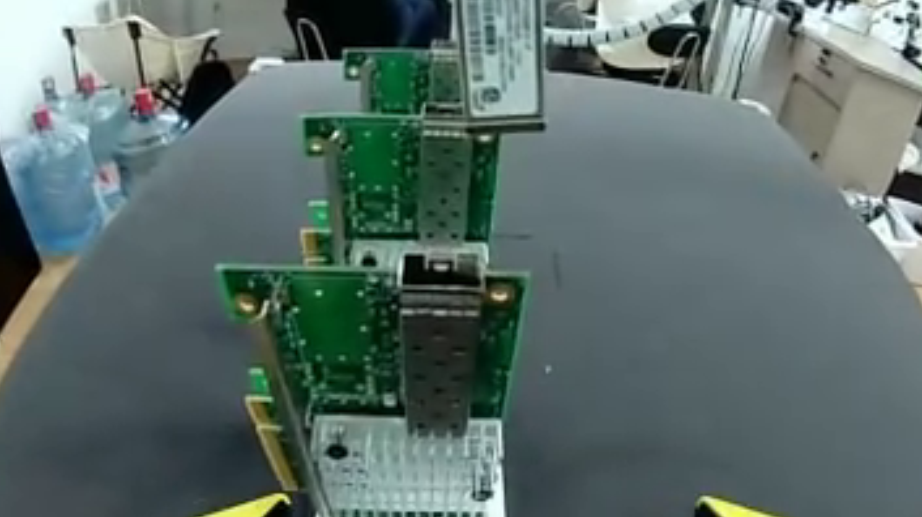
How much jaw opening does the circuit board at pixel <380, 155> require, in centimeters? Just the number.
5.3
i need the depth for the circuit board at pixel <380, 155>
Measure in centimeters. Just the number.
17.0
